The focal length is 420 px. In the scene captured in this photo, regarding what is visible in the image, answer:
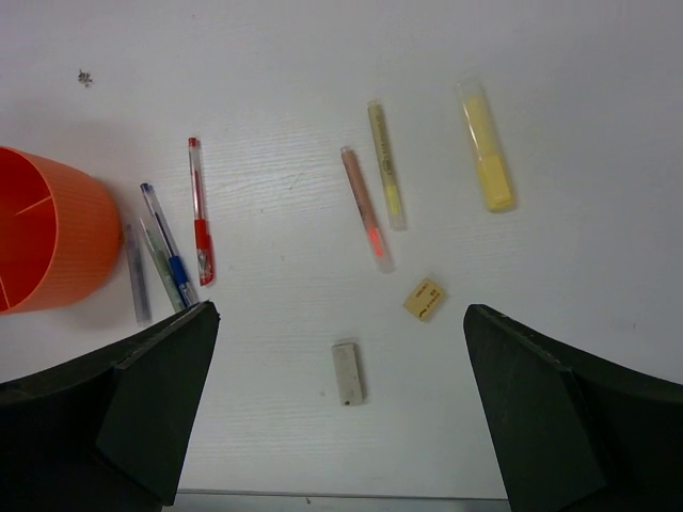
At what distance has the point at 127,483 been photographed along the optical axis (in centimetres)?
9.0

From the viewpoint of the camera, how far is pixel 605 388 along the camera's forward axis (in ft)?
0.236

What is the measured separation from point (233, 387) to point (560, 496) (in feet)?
1.191

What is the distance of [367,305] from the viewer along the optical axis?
15.07 inches

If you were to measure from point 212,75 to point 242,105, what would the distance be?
0.154ft

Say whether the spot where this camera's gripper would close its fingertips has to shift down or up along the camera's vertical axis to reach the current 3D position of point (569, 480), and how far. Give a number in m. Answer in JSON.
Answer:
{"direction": "down", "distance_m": 0.023}

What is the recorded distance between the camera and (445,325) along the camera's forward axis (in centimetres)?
36.8

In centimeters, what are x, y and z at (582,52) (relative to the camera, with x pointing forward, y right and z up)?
(35.2, 20.7, 17.1)

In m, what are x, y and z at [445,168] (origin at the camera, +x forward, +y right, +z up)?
(0.372, 0.095, 0.076)

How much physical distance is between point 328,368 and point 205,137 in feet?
0.845

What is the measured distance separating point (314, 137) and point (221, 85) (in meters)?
0.113

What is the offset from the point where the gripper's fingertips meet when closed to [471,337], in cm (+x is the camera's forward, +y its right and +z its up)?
(-0.8, 4.5, -0.7)

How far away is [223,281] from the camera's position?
412 mm

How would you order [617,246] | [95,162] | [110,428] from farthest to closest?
1. [95,162]
2. [617,246]
3. [110,428]

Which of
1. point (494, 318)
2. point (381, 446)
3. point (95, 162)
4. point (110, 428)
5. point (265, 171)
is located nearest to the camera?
point (110, 428)

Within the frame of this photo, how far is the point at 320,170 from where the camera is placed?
395 millimetres

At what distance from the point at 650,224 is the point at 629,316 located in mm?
77

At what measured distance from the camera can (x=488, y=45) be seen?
368 millimetres

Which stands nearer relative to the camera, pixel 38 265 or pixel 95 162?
pixel 38 265

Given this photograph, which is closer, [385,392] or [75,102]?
[385,392]

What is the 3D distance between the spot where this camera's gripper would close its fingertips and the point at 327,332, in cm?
24.6

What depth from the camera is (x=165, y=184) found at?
1.405 feet

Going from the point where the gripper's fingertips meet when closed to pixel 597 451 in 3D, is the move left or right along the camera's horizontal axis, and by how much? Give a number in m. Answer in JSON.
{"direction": "right", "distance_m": 0.045}

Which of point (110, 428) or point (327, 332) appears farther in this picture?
point (327, 332)

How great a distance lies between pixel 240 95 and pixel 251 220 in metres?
0.125

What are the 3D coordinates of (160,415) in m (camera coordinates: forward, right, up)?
(0.106, -0.045, -0.041)

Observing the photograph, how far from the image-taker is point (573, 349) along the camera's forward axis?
0.319 feet
